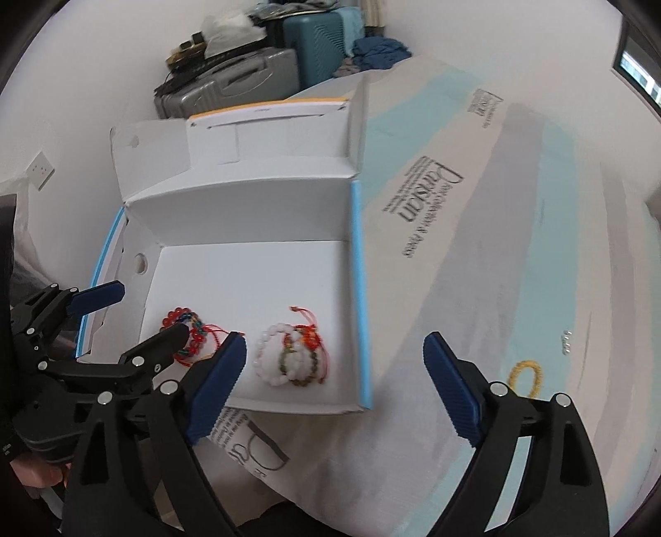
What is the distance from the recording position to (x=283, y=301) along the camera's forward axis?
1.060 feet

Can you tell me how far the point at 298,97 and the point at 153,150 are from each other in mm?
522

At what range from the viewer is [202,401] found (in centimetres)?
7.0

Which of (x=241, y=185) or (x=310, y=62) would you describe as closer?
(x=241, y=185)

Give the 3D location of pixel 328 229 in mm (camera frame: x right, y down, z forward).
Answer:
(-11, -54, 343)

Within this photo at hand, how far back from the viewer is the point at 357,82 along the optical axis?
0.680 m

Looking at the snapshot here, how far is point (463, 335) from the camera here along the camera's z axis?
301 millimetres

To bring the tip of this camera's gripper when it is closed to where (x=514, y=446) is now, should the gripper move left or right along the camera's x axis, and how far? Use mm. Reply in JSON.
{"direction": "right", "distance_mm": 48}

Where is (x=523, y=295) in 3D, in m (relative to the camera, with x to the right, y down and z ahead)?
(0.300, 0.043, 0.327)

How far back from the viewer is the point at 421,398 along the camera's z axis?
0.869ft

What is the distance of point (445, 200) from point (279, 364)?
383mm

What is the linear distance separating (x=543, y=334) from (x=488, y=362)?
0.125 m

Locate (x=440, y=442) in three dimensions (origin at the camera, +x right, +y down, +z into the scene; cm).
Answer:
(12.5, 20.9, 23.5)

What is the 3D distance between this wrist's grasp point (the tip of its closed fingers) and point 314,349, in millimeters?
176

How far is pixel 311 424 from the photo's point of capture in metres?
0.252

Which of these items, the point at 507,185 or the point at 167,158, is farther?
the point at 507,185

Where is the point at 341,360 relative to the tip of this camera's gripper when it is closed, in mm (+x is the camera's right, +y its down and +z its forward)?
(5, 71, 158)

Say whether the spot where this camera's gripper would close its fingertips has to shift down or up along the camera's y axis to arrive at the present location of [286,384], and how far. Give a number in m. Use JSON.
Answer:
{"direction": "down", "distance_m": 0.099}

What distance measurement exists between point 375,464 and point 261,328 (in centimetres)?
21.9

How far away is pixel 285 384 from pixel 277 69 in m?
0.841

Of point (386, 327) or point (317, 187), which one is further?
point (386, 327)

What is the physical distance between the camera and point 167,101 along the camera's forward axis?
469 mm

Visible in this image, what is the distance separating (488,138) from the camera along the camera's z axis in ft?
1.800

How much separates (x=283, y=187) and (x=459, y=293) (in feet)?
0.896

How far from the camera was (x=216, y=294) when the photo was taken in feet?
1.077

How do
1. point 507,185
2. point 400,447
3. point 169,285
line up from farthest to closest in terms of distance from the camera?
point 507,185
point 169,285
point 400,447

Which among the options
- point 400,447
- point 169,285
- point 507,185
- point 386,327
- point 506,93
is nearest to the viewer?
point 400,447
